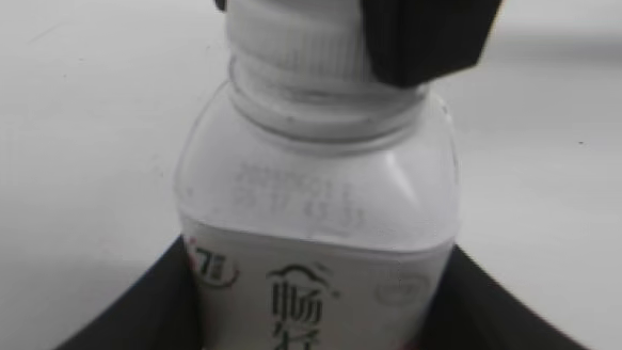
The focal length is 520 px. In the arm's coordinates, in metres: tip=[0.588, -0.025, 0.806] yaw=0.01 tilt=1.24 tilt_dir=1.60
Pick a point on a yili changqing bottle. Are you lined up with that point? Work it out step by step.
Yili changqing bottle: at (316, 231)
Spot straight below the gripper: (311, 271)
Offset right in the image: about 0.001 m
Offset up in the image: about -0.014 m (measured parallel to the ground, though from here the point appears above the landing spot)
Image right, in the arm's axes = (cos(yaw), sin(yaw)) = (cos(0.01), sin(0.01)) = (1.000, 0.010)
Image up, in the arm's axes = (-sin(yaw), cos(yaw)) = (-0.010, 1.000)
Move = offset right * image right + offset up * image up = 0.001 * (1.000, 0.010) + (-0.014) * (-0.010, 1.000) = (0.001, -0.014) m
Goal = tip + move = (0.588, -0.025) + (0.001, -0.014) = (0.589, -0.039) m
Distance to move = sqrt(0.001^2 + (-0.014)^2) = 0.014 m
Lined up (within 0.02 m)? 0.014 < 0.02, so yes
